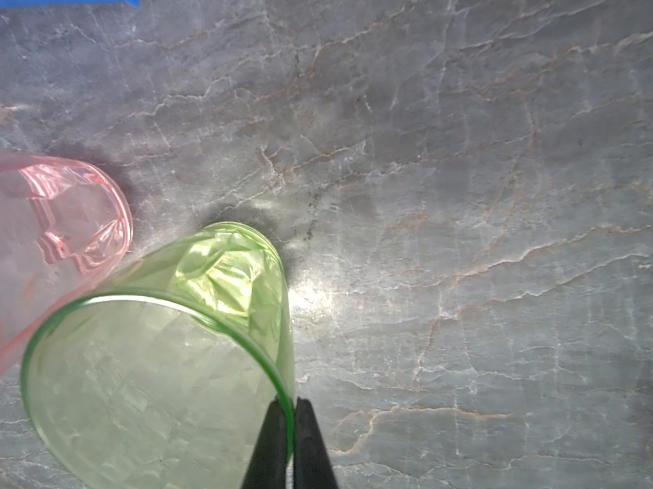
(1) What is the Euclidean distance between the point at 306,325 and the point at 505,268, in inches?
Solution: Straight line: 4.3 inches.
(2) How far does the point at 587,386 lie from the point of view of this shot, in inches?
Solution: It's roughly 7.7 inches from the lens.
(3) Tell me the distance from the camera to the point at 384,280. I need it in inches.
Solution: Roughly 6.9 inches from the viewpoint.
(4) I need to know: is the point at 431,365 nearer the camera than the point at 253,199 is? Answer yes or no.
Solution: no
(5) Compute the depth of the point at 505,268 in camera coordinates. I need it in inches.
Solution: The depth is 6.8 inches.
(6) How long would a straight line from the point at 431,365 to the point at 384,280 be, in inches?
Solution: Best guess: 2.3 inches.
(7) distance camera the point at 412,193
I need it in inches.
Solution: Maybe 6.3 inches.
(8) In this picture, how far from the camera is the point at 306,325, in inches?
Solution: About 7.2 inches.
